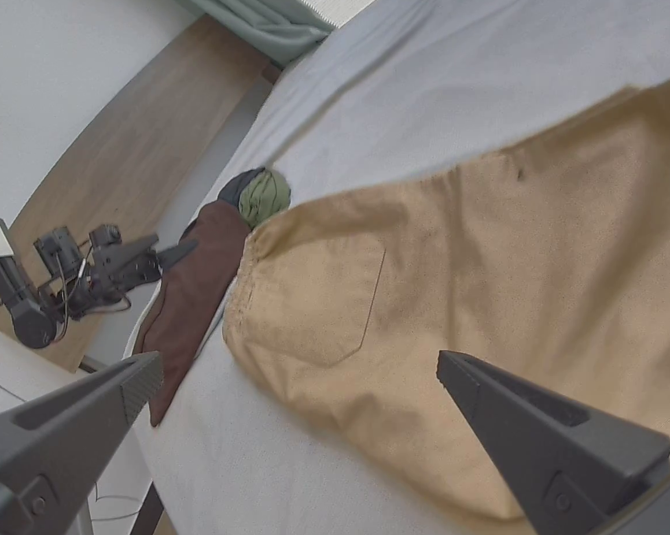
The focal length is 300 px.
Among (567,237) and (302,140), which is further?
(302,140)

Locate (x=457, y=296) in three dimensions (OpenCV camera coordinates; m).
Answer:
(0.087, 0.022, 0.210)

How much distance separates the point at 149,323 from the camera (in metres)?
0.54

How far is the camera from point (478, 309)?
0.635 feet

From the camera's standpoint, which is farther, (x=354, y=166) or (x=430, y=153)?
(x=354, y=166)

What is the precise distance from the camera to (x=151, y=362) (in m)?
0.09

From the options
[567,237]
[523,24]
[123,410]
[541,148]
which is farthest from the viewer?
[523,24]

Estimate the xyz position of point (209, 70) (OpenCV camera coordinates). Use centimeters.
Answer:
(-50.9, -79.8, 99.3)

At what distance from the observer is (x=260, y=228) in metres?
0.37

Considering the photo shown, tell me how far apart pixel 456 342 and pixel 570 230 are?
0.329 feet

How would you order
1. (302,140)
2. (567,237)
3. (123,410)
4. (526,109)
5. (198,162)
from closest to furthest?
(123,410)
(567,237)
(526,109)
(302,140)
(198,162)

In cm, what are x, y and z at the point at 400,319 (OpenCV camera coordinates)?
(4.9, 4.0, 23.1)

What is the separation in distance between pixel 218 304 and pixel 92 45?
1140 millimetres

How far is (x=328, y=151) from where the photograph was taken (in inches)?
18.64

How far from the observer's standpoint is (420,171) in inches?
11.61

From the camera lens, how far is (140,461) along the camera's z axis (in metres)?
0.42

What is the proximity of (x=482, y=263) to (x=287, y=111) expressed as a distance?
2.487 ft

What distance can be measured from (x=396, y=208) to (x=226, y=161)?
983 millimetres

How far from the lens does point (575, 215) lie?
0.518ft

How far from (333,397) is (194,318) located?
342 mm

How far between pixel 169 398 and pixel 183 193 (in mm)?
743

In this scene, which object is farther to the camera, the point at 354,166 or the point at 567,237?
the point at 354,166

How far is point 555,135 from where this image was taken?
176 mm
